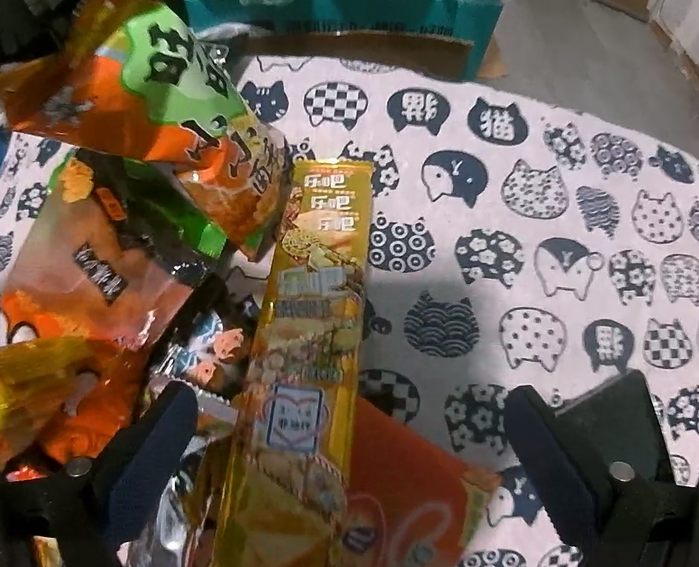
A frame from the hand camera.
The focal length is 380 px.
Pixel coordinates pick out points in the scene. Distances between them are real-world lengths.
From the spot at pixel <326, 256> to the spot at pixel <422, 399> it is 8.6cm.
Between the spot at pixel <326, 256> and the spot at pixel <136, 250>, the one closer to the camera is the spot at pixel <136, 250>.
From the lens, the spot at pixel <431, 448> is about 15.3cm away.
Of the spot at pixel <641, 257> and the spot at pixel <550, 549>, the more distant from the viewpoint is the spot at pixel <641, 257>.
